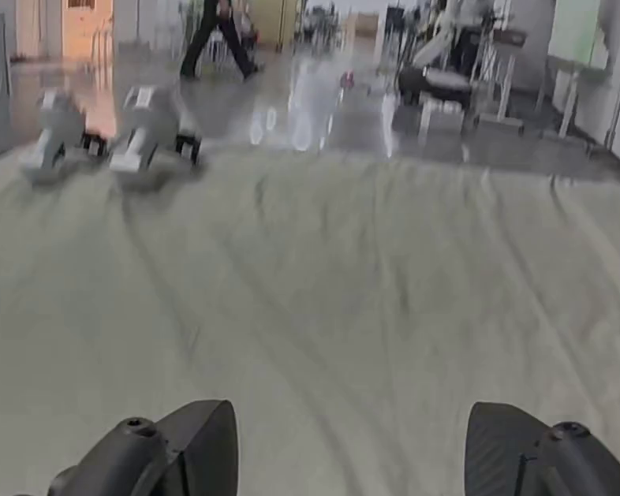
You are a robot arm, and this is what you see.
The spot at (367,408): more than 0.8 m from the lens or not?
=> No.
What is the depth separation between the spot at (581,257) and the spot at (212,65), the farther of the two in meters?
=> 4.80
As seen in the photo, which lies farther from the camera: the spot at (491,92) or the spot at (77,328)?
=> spot at (491,92)
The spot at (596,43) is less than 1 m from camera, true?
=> No.
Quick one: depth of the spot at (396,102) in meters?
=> 4.23
